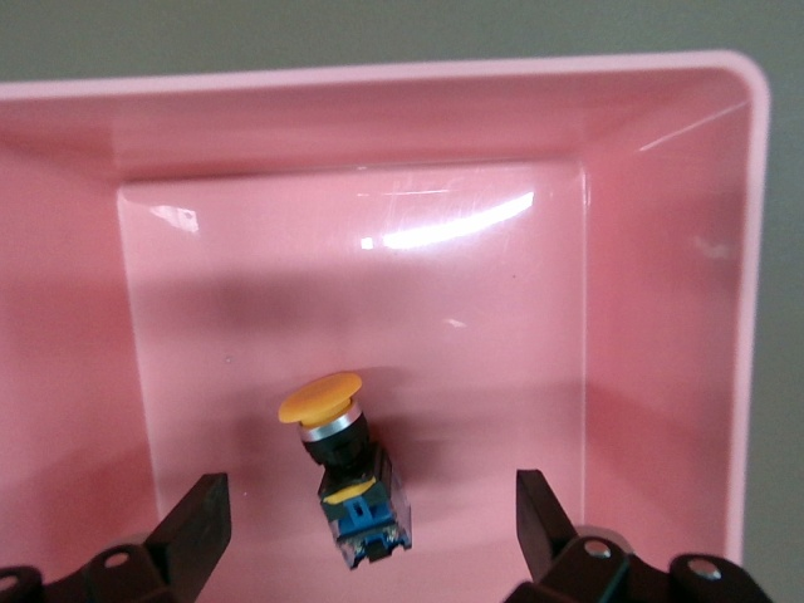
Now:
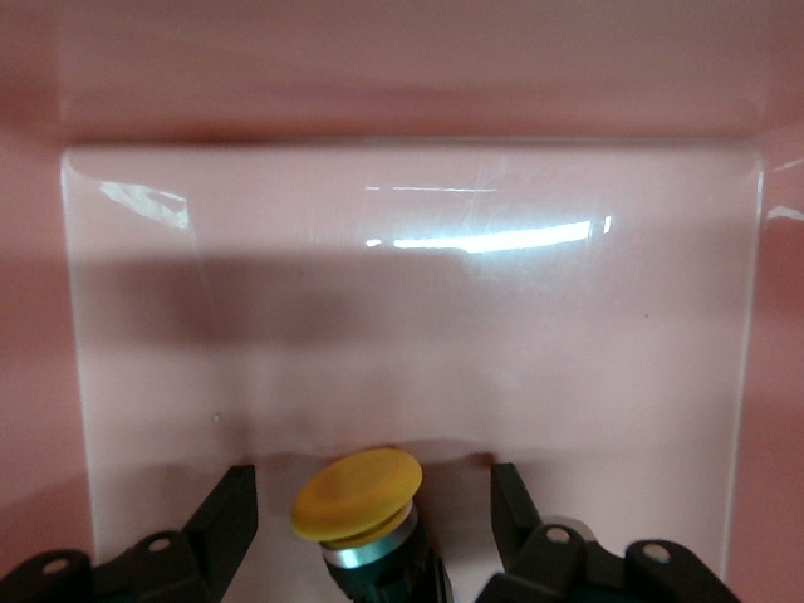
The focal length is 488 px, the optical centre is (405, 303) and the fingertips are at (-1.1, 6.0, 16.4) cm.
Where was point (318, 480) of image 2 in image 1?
[296, 393]
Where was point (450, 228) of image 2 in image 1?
[376, 224]
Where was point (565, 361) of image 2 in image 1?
[460, 310]
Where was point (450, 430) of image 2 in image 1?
[385, 361]
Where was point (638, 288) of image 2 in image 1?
[507, 257]
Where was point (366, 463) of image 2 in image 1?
[326, 380]
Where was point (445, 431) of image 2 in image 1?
[382, 362]
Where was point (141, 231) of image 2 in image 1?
[172, 239]
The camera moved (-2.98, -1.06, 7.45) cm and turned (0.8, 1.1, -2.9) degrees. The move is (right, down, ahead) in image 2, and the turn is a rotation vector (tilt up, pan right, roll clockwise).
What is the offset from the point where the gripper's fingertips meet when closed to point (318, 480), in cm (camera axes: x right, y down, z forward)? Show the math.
In image 1: (296, 393)
Lens distortion: small
Corrected for the turn = (296, 393) rotated by (-0.8, -1.1, 2.9) degrees = (281, 395)
Parallax in y = 395 − 480 = -85 px
Pixels from centre = 395 − 303 = 92 px
Depth = (focal length × move down − pixels from centre × move ahead) / parallax = (488 × (-1.06) − 92 × 7.45) / (-85) = (-517.28 − 685.4) / (-85) = -1202.68 / (-85) = 14.1 cm
Right of the camera = (x − centre x) × depth / focal length = (318 − 405) × 14.1 / 488 = -2.5 cm
Down from the camera = (y − centre y) × depth / focal length = (480 − 303) × 14.1 / 488 = 5.1 cm
From the fingertips = (right, down, depth) − fingertips = (-2.5, 5.1, 14.1) − (-1.1, 6.0, 16.4) = (-1.4, -0.9, -2.3) cm
Would the fingertips close on that exact spot? maybe
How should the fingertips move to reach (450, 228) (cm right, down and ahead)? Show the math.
In image 1: (376, 224)
Lens distortion: small
Corrected for the turn = (376, 224) rotated by (-0.8, -1.1, 2.9) degrees = (371, 229)
Parallax in x = 371 − 450 = -79 px
Pixels from centre = 371 − 405 = -34 px
Depth = (focal length × move right − pixels from centre × move ahead) / parallax = (488 × (-2.98) − (-34) × 7.45) / (-79) = (-1454.24 − (-253.3)) / (-79) = -1200.94 / (-79) = 15.2 cm
Right of the camera = (x − centre x) × depth / focal length = (450 − 405) × 15.2 / 488 = 1.4 cm
Down from the camera = (y − centre y) × depth / focal length = (228 − 303) × 15.2 / 488 = -2.3 cm
From the fingertips = (right, down, depth) − fingertips = (1.4, -2.3, 15.2) − (-1.1, 6.0, 16.4) = (2.5, -8.3, -1.2) cm
Would the fingertips close on that exact spot? no
